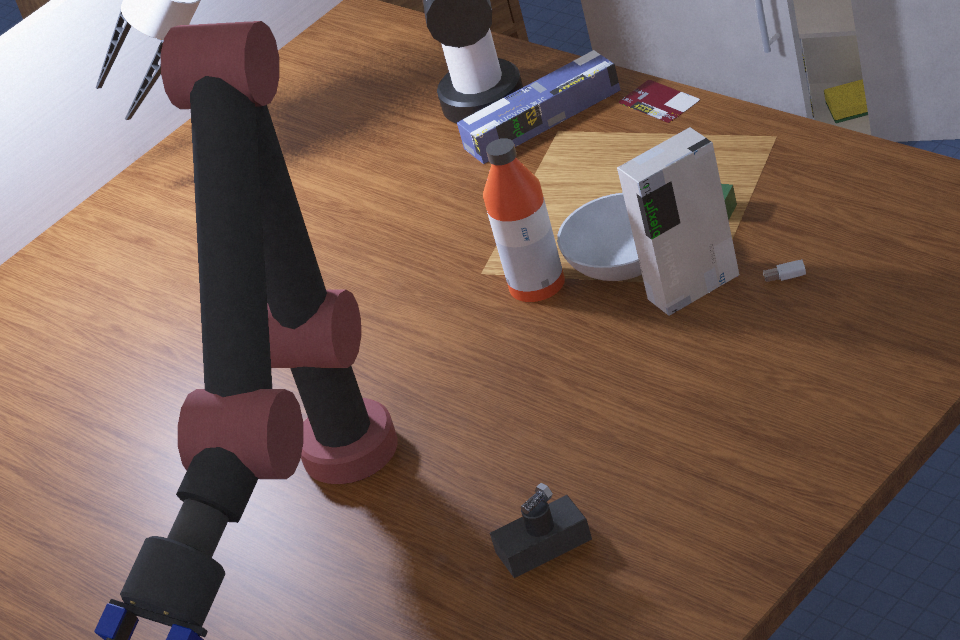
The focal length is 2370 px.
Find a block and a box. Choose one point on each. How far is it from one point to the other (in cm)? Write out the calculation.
Block: at (542, 548), depth ~ 223.8 cm
Box: at (540, 104), depth ~ 279.2 cm
Difference in the image plane ~ 46.9 cm
Depth difference = 279.2 - 223.8 = 55.4 cm
Distance = sqrt(difference in the image plane**2 + depth difference**2) = sqrt(46.9**2 + 55.4**2) = 72.6 cm
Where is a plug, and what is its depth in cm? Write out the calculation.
Pixel: (785, 271)
Edges: (764, 276), (804, 266)
Apparent size = sqrt((804 - 764)**2 + (276 - 266)**2) = 41 px
Physical size ~ 4.3 cm
Depth = focal length * physical size / apparent size = 2370 * 4.3 / 41 = 248.6 cm
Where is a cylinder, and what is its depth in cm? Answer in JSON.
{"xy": [539, 520], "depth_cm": 222.3}
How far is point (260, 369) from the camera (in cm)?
202.9
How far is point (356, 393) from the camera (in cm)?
237.9
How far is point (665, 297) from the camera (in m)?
2.478
